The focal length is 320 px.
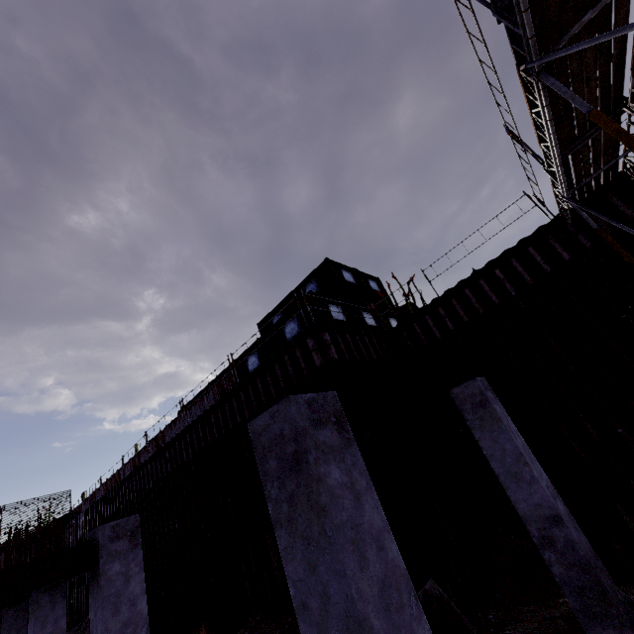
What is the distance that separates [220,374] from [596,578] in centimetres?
1463

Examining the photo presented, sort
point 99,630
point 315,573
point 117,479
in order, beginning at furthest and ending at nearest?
point 117,479 → point 99,630 → point 315,573

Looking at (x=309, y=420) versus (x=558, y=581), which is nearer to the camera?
(x=309, y=420)

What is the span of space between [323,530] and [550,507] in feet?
17.0

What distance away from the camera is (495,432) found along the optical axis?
589 centimetres

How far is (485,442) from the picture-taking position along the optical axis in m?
5.98

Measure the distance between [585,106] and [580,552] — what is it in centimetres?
626

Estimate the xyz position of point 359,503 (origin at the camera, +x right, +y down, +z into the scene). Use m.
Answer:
(0.32, 1.42, 2.41)

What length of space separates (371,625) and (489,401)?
198 inches

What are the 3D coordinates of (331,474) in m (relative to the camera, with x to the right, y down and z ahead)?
(0.11, 1.19, 2.39)

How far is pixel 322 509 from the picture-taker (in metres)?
2.20

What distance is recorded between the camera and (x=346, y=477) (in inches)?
97.3

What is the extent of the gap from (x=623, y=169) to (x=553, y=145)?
463cm

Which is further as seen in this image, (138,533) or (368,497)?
(138,533)

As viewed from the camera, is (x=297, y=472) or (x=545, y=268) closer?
(x=297, y=472)

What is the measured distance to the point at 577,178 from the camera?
750 cm

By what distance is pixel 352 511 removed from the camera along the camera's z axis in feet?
7.63

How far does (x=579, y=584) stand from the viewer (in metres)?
4.91

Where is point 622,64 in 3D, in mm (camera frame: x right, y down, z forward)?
(4862, -4011, 5043)

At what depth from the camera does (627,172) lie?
781cm

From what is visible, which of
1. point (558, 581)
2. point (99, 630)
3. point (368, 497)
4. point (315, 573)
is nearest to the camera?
point (315, 573)

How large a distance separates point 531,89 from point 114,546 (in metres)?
9.72

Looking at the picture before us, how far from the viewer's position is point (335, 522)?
2.17m
